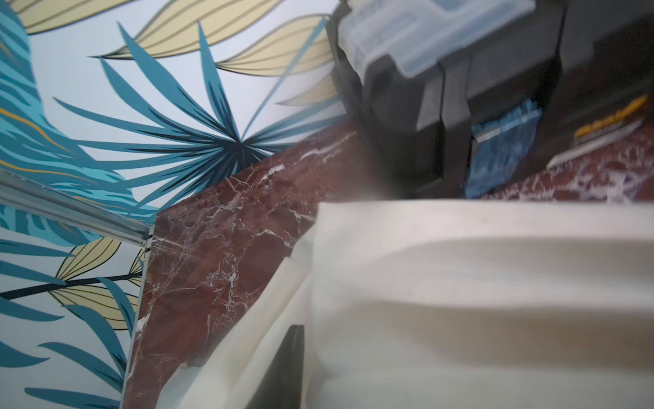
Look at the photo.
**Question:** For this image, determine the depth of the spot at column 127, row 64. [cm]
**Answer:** 28.2

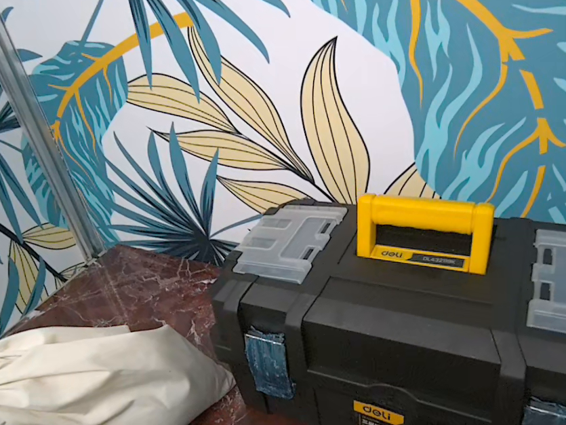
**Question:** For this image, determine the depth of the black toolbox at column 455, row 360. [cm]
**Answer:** 35.5

